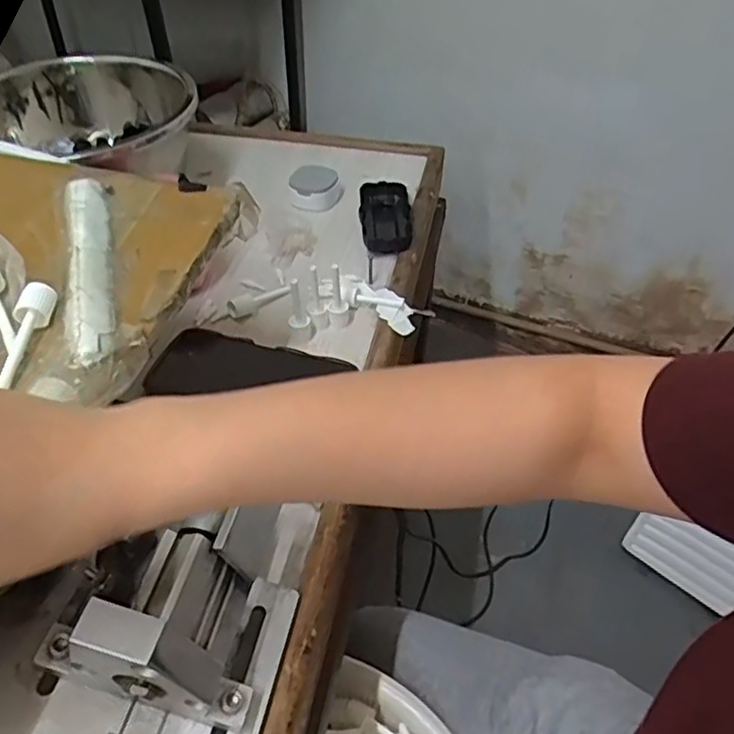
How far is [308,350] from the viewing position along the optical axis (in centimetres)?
55.8

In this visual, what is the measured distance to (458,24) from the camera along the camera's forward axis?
103.9cm

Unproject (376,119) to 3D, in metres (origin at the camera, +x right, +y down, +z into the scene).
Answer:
(0.023, -0.580, 1.504)

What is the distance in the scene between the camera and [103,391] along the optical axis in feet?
1.10

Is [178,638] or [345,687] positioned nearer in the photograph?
[178,638]

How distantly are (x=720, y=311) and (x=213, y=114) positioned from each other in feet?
3.88

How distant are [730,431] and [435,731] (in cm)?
39.4

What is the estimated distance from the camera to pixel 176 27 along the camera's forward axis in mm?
1519

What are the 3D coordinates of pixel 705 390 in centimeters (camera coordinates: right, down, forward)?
(13.3, 0.9, 25.2)

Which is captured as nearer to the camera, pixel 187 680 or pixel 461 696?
pixel 187 680

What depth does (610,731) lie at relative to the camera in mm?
460

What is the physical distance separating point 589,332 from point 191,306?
3.771 feet

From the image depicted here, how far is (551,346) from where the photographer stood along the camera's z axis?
1625 millimetres

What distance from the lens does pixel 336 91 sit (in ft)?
4.99

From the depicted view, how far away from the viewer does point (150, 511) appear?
0.23 meters

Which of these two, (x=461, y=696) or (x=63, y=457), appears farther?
(x=461, y=696)

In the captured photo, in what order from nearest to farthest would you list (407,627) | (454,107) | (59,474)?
(59,474) → (407,627) → (454,107)

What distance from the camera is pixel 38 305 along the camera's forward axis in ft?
1.20

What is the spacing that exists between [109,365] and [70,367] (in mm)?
21

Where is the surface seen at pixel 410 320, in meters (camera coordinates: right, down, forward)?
(0.041, -0.043, 0.595)

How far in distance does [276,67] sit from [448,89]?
0.43 m

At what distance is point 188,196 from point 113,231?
0.196ft

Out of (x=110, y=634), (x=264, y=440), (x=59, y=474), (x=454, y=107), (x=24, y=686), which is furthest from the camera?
(x=454, y=107)
